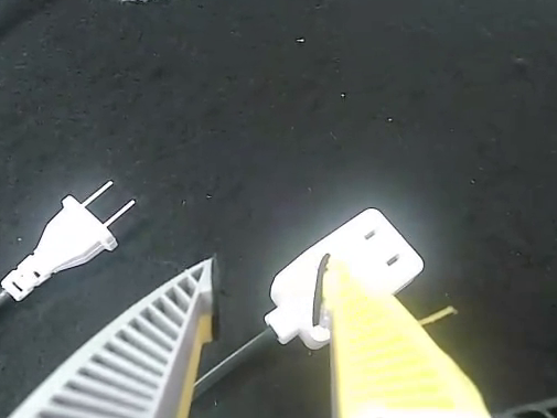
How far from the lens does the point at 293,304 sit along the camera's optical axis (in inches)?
6.82

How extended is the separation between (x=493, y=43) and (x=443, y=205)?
0.373 feet

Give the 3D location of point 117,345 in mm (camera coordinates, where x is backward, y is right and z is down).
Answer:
(-98, -31, 27)

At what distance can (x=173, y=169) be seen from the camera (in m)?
0.213

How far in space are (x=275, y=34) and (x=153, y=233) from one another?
0.128m

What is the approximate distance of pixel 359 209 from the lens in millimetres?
213

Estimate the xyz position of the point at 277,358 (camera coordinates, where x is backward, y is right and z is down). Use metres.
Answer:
(-0.180, 0.000, 0.053)

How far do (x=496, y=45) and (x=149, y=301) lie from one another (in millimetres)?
244

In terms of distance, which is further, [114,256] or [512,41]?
[512,41]

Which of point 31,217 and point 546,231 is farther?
point 546,231

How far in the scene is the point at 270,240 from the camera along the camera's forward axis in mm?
202

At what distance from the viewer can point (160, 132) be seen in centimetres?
22.2

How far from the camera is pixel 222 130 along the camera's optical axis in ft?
0.743

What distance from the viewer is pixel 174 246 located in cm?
19.6

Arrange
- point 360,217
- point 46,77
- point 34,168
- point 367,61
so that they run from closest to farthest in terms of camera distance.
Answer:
point 360,217 → point 34,168 → point 46,77 → point 367,61

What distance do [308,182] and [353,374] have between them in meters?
0.140

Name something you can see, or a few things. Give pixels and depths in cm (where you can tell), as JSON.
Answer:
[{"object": "socket", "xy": [354, 267]}, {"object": "loose two-prong plug", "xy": [75, 235], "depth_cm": 18.2}]

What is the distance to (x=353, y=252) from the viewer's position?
0.179 m
